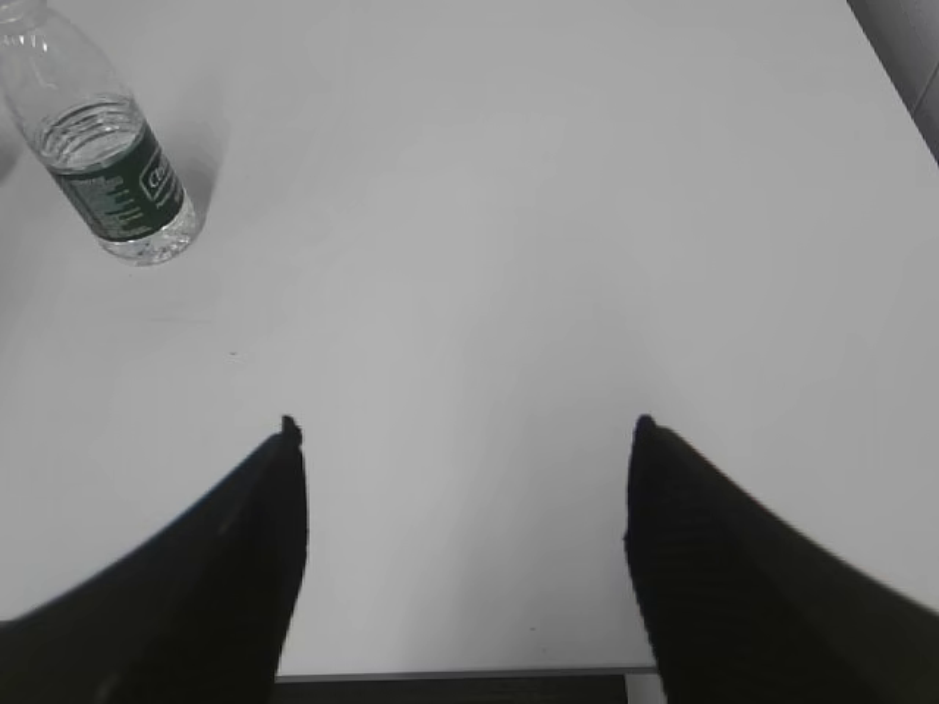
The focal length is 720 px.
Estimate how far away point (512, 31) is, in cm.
60.6
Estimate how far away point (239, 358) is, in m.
0.417
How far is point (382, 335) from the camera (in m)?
0.424
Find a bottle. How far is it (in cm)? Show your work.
Location: (110, 162)
Endpoints: (41, 160), (133, 96)
Size in the image = sqrt((133 - 41)**2 + (160 - 96)**2) = 112 px
Real size ~ 5.8 cm
Distance from the camera = focal length * real size / size in the image = 720 * 5.8 / 112 = 37.3 cm
